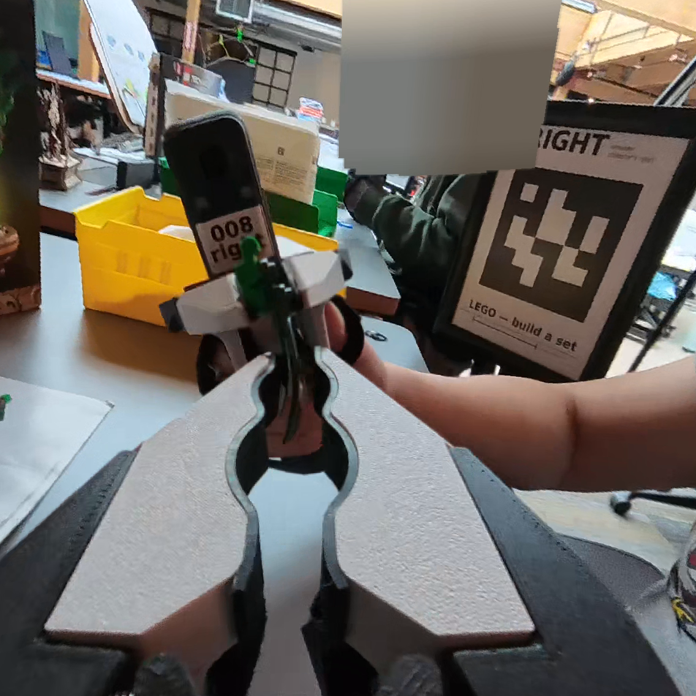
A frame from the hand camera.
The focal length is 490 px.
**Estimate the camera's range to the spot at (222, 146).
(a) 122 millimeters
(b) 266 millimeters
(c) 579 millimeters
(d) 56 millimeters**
b

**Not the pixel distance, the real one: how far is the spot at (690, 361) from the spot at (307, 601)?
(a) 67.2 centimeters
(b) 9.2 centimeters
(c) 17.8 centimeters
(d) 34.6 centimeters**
d

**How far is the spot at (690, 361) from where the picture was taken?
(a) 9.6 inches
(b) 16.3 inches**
b

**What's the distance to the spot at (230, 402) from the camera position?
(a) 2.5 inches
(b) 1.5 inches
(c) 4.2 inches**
c

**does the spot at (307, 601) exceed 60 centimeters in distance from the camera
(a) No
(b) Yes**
a

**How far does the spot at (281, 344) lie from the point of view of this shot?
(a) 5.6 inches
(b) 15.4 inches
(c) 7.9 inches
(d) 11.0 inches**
a

